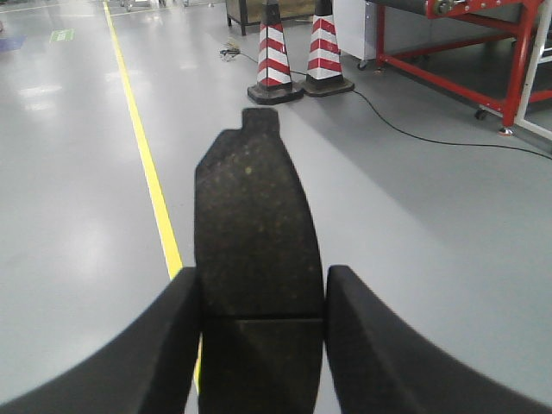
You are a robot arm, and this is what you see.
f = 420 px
[request] Find out if point (428, 379) is farther than 9 centimetres from the camera
Reply YES or NO.
[reply] NO
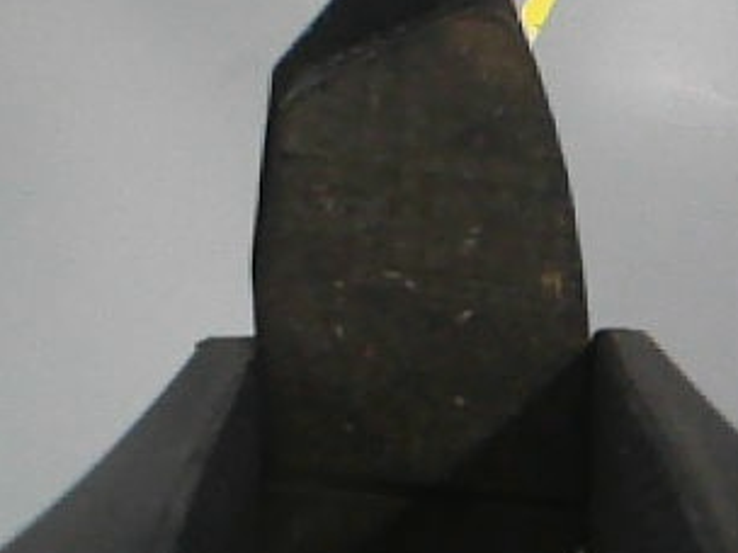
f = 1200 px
[request] Find out if point (18, 309) is farther than 200 centimetres from the camera
Reply YES or NO.
[reply] NO
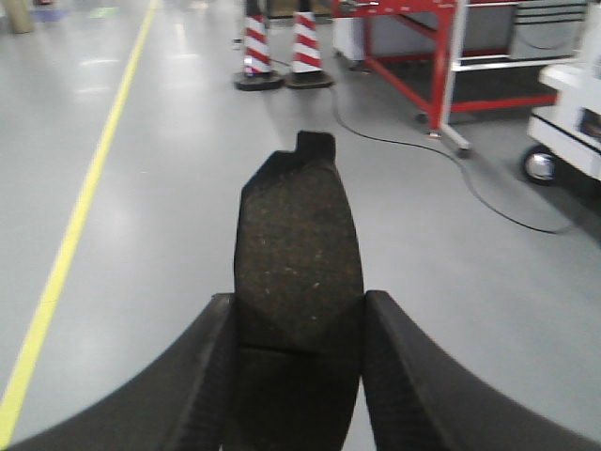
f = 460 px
[request] Find out if point (19, 231) is farther than 92 centimetres from the camera
Reply YES or NO.
[reply] YES
